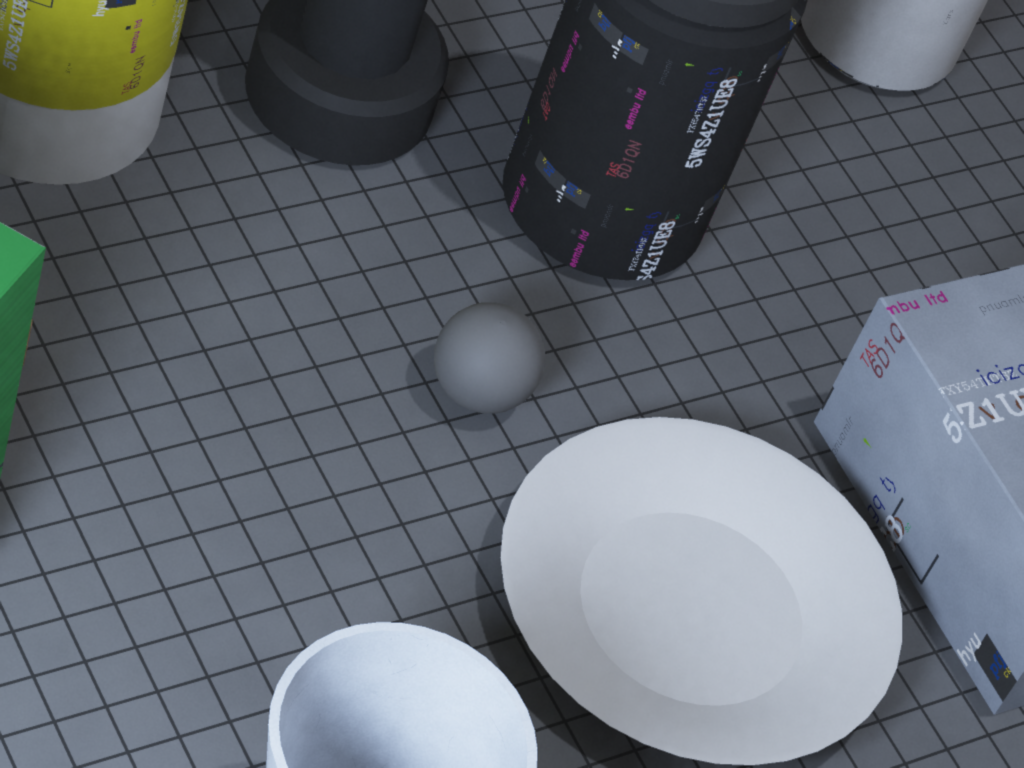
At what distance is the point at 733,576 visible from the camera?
1071 millimetres

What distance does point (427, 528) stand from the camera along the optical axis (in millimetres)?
1056

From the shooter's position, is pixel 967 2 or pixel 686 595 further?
pixel 967 2

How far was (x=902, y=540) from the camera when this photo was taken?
1.09m

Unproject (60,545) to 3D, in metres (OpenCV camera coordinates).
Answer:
(-0.151, 0.054, 1.014)

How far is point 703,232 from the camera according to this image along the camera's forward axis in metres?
1.15

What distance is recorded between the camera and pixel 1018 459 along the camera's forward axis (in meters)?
1.04

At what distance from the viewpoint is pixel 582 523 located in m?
1.06

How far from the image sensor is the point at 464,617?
40.80 inches

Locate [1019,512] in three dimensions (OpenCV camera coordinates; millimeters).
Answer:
(172, 43, 1028)

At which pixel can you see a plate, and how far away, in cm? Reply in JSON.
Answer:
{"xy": [701, 591], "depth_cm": 106.3}

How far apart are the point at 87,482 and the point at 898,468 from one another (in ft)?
0.94

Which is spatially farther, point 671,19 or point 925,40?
point 925,40

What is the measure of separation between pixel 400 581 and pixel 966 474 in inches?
7.83

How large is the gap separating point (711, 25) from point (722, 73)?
0.02 meters

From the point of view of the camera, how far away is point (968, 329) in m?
1.07

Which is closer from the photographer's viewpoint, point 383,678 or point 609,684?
point 383,678

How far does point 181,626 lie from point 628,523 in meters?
0.17
